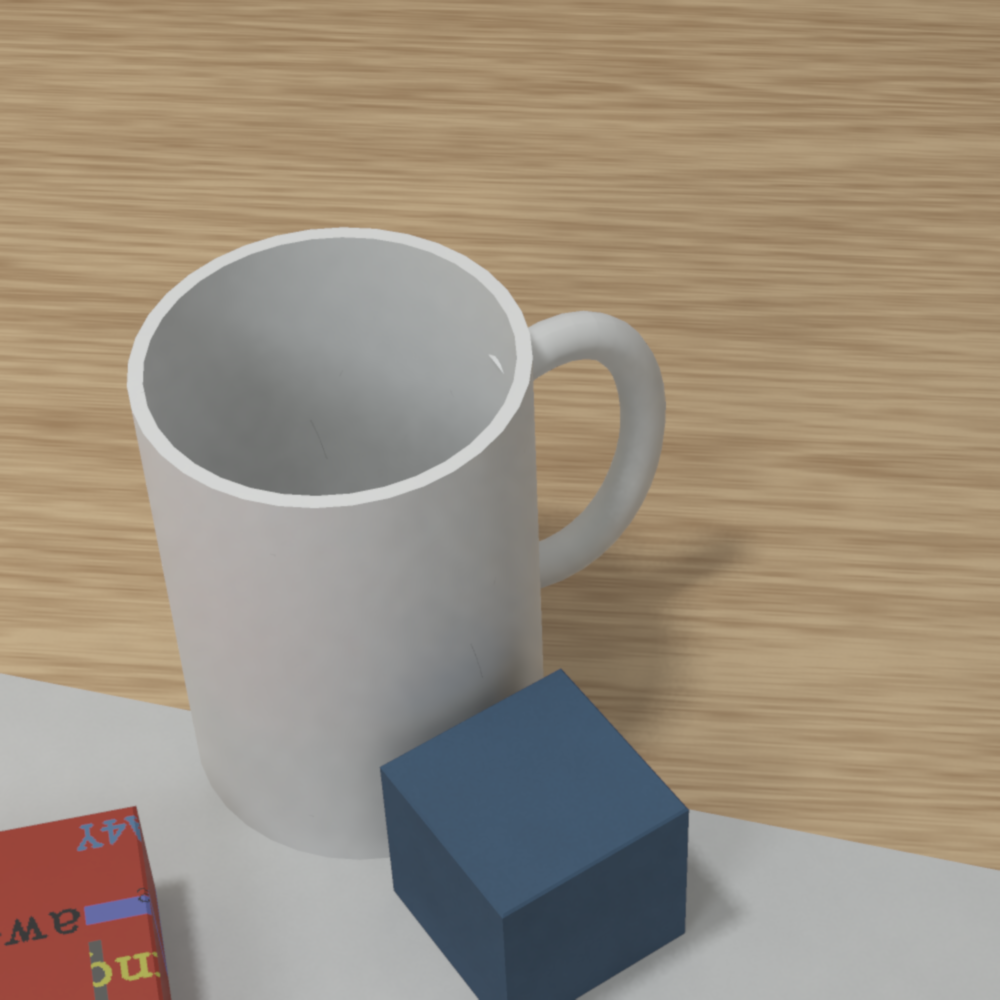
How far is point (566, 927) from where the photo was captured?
0.497m

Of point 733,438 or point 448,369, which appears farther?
point 733,438

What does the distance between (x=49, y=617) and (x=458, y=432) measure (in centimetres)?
11.6

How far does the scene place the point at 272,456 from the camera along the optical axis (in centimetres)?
55.5

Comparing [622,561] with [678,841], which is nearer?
[678,841]

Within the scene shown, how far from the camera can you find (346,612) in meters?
0.486

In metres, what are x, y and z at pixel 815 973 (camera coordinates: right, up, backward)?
(0.065, -0.097, -0.521)

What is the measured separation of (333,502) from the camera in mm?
465

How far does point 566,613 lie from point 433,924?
0.096m

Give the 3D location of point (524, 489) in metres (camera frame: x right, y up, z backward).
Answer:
(0.005, 0.002, -0.499)

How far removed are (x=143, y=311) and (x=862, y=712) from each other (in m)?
0.224

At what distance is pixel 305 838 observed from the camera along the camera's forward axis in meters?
0.542

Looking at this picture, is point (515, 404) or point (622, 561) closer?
point (515, 404)

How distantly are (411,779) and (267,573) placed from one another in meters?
0.055

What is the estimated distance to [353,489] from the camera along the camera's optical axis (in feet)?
1.869

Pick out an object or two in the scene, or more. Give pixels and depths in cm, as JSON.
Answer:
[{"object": "block", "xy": [537, 846], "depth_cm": 49.1}]

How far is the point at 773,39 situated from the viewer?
2.425 ft

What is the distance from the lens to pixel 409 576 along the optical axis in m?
0.482
